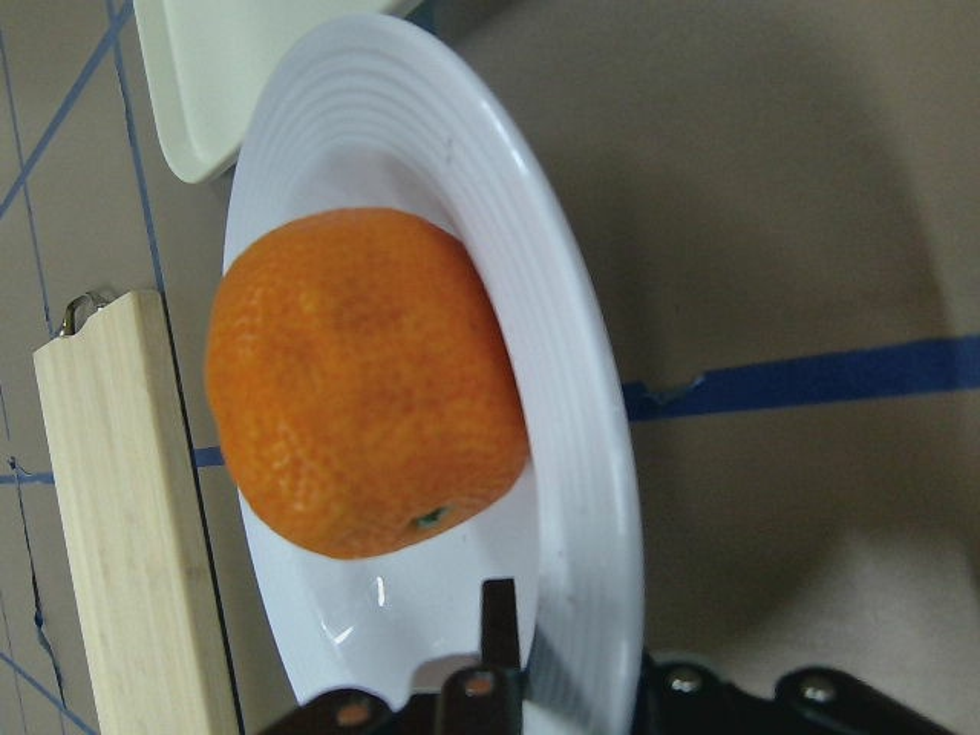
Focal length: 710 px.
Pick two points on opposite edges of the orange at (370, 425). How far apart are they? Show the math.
Physical size ≈ 7.1 cm
Endpoints: (311, 216), (405, 545)
Size in the image = sqrt((405 - 311)^2 + (545 - 216)^2) = 342 px
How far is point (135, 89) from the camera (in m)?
0.379
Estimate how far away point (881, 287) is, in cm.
13.2
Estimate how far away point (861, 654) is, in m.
0.142
